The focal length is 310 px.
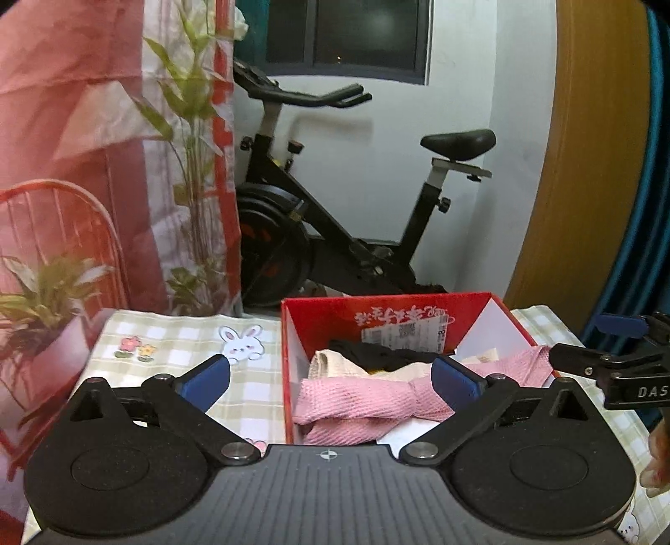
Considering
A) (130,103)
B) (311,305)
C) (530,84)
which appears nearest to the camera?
(311,305)

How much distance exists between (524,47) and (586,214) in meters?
0.595

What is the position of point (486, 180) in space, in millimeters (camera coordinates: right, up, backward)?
(624, 417, -1098)

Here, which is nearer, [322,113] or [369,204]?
[322,113]

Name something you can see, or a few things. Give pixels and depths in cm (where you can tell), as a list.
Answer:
- tabletop (176, 335): 49.4 cm
- dark window (369, 33)
- pink waffle-weave cloth (369, 398): 28.4 cm
- cream cloth (330, 362): 31.5 cm
- pink-and-red backdrop (84, 146): 36.4 cm
- open red cardboard box (289, 356): 31.4 cm

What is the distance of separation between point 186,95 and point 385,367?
28.87 inches

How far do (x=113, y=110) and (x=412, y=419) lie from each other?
0.681 metres

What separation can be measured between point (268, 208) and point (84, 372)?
0.820 metres

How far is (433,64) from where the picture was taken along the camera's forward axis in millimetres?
972

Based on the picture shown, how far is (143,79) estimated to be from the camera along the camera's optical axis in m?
0.442

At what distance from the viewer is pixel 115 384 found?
38.0 centimetres

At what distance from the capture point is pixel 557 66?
0.471 m

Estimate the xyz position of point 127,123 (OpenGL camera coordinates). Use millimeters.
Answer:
(-393, 311, -451)

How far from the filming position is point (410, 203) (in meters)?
1.274

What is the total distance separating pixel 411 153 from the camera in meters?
1.176

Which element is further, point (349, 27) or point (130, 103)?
point (349, 27)

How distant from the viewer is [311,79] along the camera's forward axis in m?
1.090

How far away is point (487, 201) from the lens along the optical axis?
108.9 centimetres
